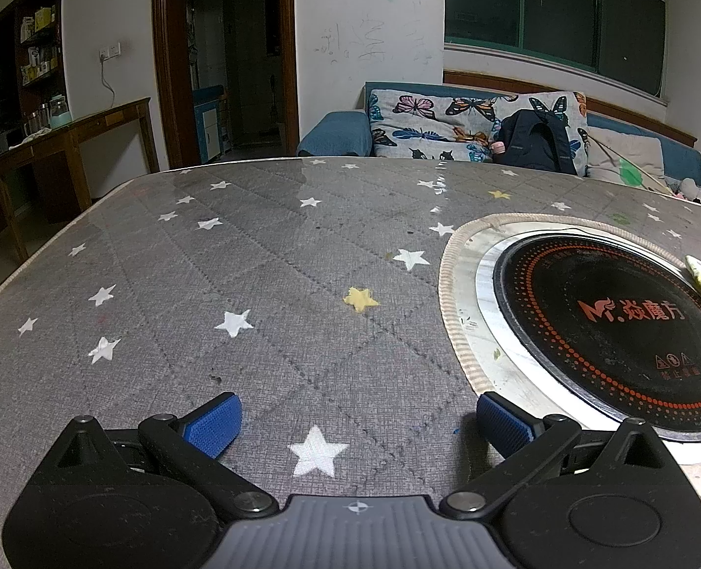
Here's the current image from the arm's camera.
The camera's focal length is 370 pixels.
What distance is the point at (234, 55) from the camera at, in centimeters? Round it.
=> 306 centimeters
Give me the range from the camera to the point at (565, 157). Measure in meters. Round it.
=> 1.21 meters
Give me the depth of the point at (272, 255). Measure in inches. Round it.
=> 10 inches
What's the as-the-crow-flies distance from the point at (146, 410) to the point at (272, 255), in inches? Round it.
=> 6 inches
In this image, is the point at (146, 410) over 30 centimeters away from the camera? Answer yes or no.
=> no
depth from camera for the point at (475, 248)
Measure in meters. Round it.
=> 0.26 meters
